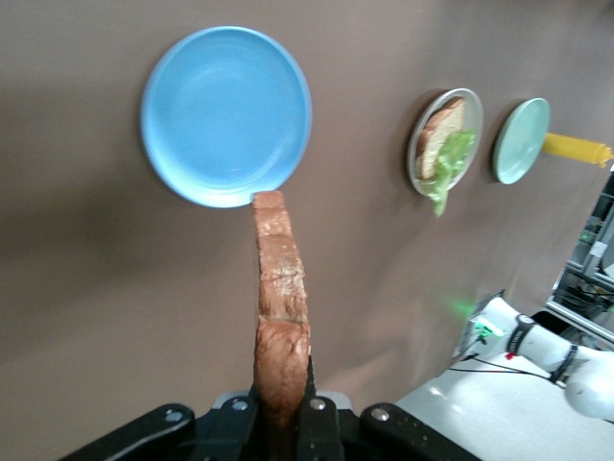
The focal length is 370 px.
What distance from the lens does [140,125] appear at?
0.381m

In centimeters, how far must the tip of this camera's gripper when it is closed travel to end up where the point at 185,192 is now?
30.5

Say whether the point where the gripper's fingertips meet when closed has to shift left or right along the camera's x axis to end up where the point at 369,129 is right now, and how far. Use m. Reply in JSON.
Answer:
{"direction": "right", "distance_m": 0.102}

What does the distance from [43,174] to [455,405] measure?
4.243 feet

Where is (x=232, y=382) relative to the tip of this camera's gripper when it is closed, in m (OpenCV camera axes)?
(-0.123, 0.190, 0.467)

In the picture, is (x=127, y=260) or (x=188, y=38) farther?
(x=127, y=260)

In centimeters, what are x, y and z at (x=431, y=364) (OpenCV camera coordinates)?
(37.2, 40.0, 114.0)

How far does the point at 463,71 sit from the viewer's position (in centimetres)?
65.1

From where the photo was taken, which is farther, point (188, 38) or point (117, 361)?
point (117, 361)

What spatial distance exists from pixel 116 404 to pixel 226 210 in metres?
0.310

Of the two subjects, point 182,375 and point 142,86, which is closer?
point 142,86

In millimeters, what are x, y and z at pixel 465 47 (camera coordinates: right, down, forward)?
(264, -319, 628)

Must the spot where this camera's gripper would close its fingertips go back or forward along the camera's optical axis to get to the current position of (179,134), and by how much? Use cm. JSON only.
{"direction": "forward", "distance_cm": 23.9}

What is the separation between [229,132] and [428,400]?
1145mm

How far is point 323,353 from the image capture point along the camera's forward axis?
759 millimetres

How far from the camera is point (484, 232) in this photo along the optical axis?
0.981 metres

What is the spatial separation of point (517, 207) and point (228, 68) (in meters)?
0.929

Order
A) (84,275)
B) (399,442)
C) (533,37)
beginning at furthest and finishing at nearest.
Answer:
(533,37) → (84,275) → (399,442)

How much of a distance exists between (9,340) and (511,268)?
1.285 metres

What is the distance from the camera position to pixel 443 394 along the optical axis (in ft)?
4.069

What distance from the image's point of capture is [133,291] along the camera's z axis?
17.86 inches

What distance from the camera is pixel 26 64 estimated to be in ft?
1.017

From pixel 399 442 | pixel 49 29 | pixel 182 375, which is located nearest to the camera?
pixel 399 442

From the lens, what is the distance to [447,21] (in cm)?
57.7

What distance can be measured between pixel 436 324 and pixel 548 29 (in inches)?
29.09

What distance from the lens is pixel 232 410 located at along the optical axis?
114 mm

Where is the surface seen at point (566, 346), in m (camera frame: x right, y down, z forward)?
(0.735, 0.320, 1.058)
